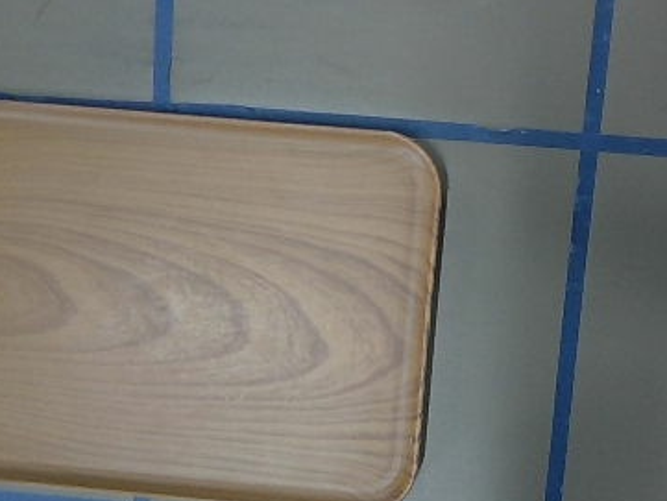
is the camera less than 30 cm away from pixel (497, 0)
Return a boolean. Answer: false
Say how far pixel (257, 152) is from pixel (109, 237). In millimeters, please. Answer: 99
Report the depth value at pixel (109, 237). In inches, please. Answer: 19.9
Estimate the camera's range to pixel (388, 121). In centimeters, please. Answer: 47.9
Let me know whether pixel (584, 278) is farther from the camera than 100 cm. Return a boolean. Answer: false
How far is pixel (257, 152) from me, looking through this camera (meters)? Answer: 0.489
